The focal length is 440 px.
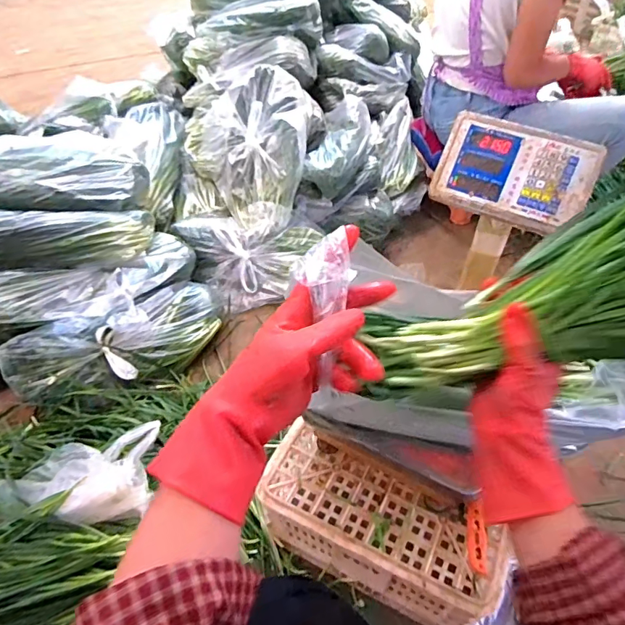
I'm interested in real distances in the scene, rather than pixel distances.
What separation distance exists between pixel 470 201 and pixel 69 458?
77.7 cm

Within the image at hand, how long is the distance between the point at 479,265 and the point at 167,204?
89.6 centimetres

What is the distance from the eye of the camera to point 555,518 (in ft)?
1.121

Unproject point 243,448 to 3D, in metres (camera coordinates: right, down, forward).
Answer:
(-0.046, 0.094, 0.309)

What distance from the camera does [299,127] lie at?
1.148 m

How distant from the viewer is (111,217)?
3.576ft

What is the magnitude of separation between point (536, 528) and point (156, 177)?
1.220 m

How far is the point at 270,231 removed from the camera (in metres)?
1.194

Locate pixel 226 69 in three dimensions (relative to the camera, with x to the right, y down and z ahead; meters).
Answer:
(-0.248, -0.713, 1.354)

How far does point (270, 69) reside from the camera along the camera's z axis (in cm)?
122.3

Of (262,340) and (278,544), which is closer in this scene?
(262,340)

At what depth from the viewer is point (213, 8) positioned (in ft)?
4.713

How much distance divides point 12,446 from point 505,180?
101.0 cm

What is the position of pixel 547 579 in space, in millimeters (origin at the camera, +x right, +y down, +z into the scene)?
(181, 206, 323)

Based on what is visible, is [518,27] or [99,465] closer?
[99,465]

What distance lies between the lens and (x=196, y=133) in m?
1.278

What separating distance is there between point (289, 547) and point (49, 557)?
0.359 m

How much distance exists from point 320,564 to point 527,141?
0.773 metres

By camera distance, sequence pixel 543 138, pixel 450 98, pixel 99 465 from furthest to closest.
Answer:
pixel 450 98 → pixel 99 465 → pixel 543 138

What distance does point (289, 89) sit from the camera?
120.9 cm

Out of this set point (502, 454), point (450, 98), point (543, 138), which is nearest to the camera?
point (502, 454)

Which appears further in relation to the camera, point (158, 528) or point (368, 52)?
point (368, 52)

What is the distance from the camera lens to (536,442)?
35.6 centimetres
